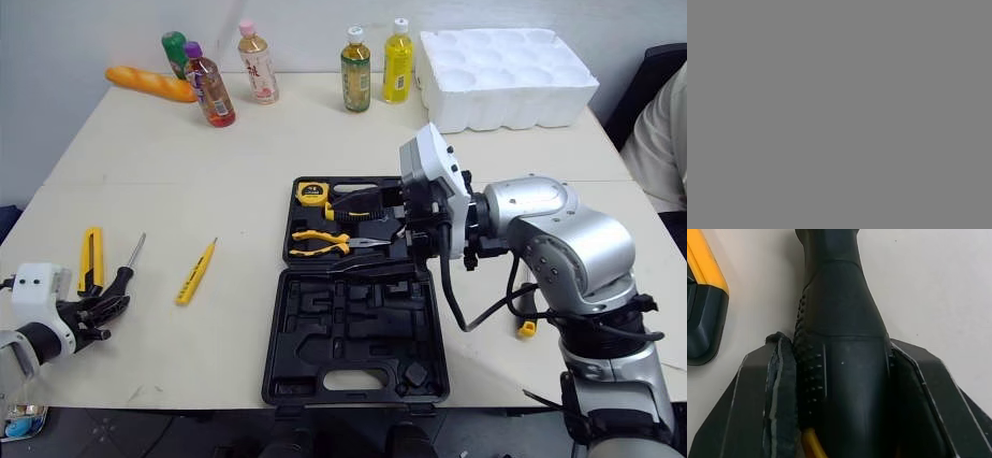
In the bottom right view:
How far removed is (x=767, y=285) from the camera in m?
0.11

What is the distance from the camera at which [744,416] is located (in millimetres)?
62

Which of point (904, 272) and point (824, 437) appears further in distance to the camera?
point (904, 272)

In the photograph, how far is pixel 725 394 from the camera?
0.218ft

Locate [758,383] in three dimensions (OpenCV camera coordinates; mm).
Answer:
(-16, 8, 67)

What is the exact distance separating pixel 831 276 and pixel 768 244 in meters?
0.04

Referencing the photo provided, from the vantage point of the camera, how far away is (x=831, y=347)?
7.8 centimetres

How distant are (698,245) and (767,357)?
0.160 feet

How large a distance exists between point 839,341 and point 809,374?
1.1 cm

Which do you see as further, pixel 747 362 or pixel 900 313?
pixel 900 313

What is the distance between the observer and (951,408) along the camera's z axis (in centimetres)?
6.5

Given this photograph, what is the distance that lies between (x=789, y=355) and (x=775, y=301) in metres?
0.03

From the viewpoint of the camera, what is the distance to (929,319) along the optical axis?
116 mm

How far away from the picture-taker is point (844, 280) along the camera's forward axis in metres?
0.09

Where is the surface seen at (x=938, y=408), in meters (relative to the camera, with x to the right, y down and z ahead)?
(0.018, 0.012, 0.064)

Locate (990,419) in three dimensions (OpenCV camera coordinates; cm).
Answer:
(2.8, 1.4, 6.4)

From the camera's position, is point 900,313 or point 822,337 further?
point 900,313

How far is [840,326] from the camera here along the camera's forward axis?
8.0 centimetres

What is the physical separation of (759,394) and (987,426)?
0.141 ft

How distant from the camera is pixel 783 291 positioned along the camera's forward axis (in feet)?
0.36
